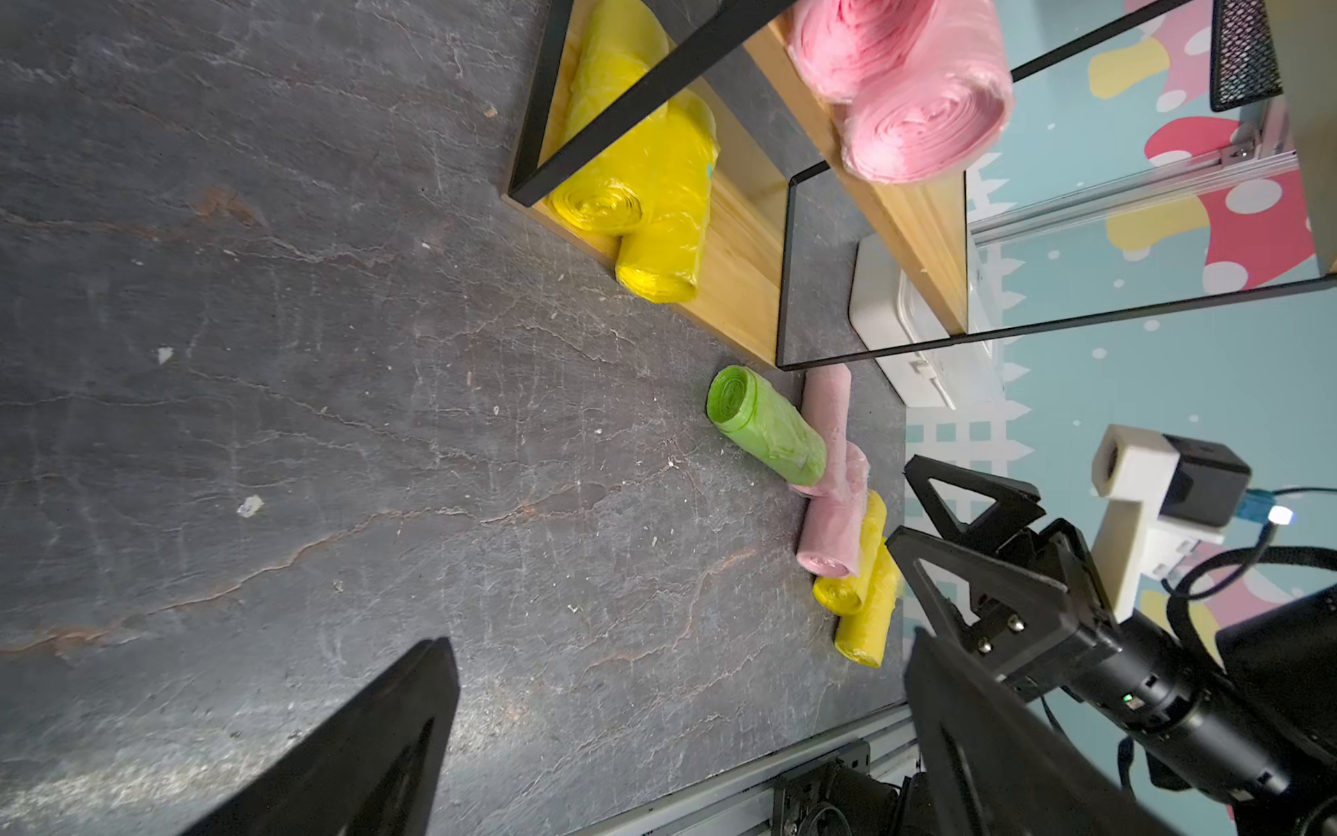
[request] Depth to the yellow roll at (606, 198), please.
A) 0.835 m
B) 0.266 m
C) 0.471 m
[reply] B)
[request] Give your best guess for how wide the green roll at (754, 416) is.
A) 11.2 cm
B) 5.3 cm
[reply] B)
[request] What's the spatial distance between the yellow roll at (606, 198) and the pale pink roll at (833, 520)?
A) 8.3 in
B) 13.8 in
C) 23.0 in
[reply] B)
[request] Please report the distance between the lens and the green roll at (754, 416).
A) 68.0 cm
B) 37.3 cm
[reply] B)
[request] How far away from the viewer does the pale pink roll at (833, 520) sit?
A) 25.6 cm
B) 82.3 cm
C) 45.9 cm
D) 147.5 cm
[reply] C)
